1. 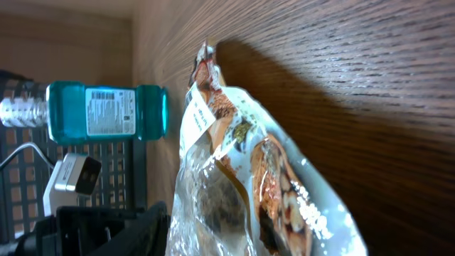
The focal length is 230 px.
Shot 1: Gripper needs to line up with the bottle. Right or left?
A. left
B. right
A
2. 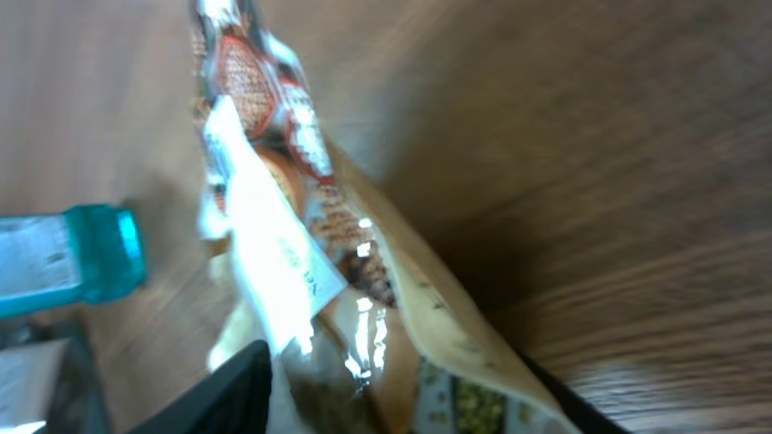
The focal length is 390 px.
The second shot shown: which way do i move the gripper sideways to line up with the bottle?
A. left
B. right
A
